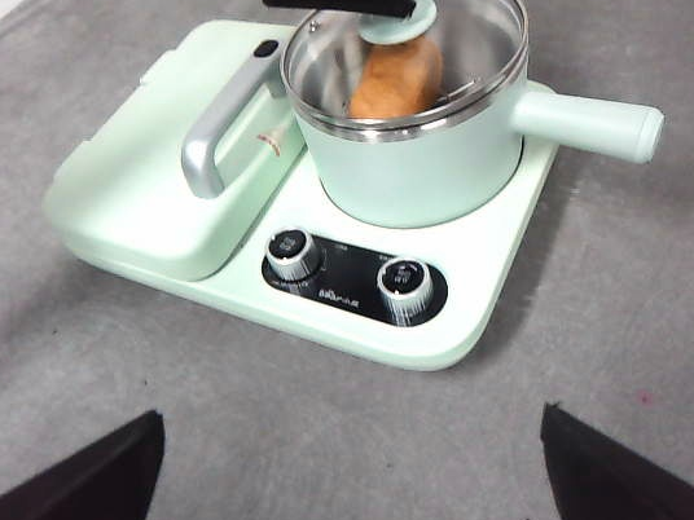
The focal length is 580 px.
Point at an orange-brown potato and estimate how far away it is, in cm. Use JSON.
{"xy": [394, 75], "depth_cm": 37.0}
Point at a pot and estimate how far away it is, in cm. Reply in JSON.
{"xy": [420, 173], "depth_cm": 35.9}
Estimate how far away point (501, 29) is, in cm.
37.2
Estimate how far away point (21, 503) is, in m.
0.084
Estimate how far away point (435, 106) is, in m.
0.364
